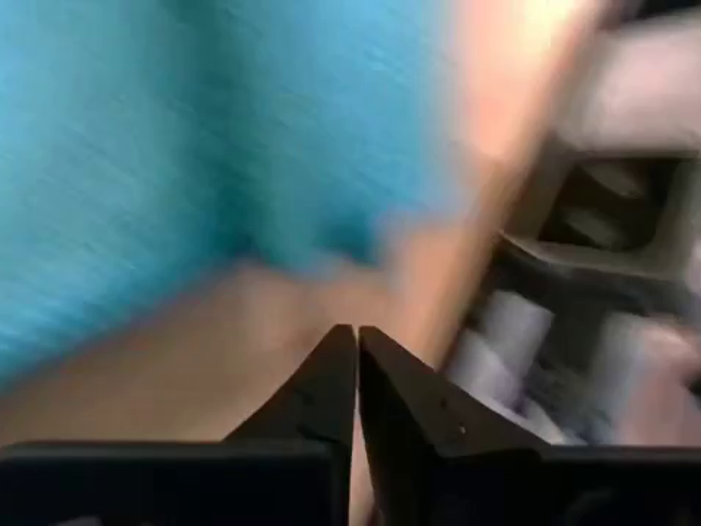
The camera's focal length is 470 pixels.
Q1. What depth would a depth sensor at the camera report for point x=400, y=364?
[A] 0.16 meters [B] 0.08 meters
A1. B

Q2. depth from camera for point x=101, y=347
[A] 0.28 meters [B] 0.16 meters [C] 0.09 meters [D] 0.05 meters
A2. C

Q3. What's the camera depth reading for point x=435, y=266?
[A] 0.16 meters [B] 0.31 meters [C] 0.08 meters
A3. A

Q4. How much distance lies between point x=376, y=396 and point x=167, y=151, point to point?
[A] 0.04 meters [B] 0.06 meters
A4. B

